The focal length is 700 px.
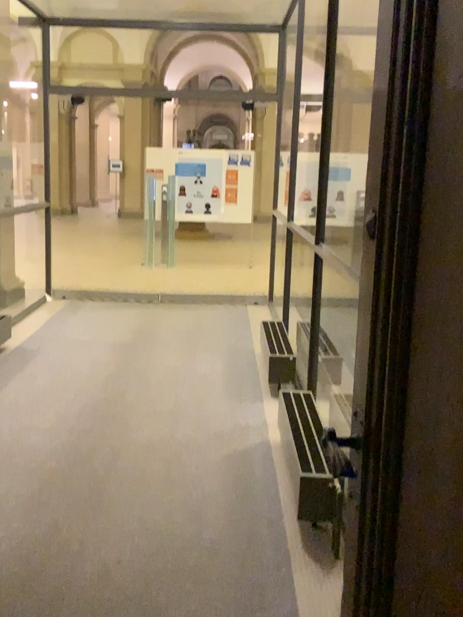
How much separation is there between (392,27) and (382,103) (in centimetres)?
14

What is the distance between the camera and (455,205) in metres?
0.99

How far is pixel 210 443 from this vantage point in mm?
4188

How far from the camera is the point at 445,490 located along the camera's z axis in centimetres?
103

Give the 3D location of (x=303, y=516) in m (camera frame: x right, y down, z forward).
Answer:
(0.32, 0.94, 3.21)

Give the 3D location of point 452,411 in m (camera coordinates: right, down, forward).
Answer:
(0.31, 0.14, 1.01)

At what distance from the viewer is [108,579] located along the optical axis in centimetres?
279

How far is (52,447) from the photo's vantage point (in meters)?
4.01

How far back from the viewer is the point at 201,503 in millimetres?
3459

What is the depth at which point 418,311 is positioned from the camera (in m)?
1.13

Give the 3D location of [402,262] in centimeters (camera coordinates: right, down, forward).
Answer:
(29, -8, 118)

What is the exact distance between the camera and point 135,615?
2583 mm

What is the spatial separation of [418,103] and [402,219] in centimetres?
19

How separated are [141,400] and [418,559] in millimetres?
3786

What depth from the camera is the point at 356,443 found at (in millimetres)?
1473

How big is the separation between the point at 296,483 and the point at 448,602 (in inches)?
92.7

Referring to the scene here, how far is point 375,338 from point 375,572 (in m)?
0.44
